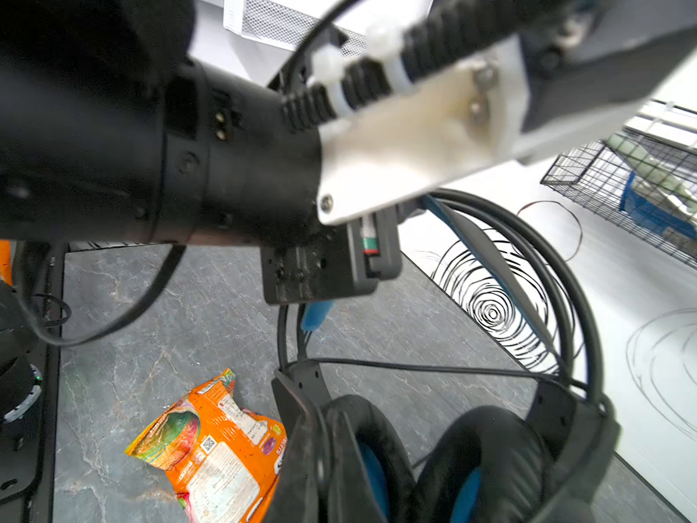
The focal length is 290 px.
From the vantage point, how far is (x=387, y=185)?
92 millimetres

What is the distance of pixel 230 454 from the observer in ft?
0.931

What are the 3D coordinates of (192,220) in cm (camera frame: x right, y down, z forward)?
(-4.6, -1.1, 8.2)

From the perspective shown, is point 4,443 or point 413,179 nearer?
point 413,179

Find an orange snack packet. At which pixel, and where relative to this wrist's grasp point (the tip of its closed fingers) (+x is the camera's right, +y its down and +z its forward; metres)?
[214, 448], offset (-0.124, 0.125, 0.187)

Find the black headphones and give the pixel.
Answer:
(495, 452)

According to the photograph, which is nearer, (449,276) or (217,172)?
(217,172)

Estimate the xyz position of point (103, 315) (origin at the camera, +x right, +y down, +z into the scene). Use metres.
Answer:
(-0.355, 0.073, 0.389)

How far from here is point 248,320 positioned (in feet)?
1.540

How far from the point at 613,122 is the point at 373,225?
2.66 inches

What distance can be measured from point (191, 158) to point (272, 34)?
49.5cm

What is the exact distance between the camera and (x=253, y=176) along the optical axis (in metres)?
0.087

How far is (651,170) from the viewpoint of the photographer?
0.353m

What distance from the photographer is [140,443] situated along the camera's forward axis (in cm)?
27.2

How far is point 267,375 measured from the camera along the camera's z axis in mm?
412

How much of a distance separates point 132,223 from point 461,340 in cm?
63.3

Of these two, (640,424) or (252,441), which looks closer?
(252,441)

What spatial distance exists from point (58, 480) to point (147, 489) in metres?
0.082

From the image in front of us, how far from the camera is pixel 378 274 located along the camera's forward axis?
4.44 inches
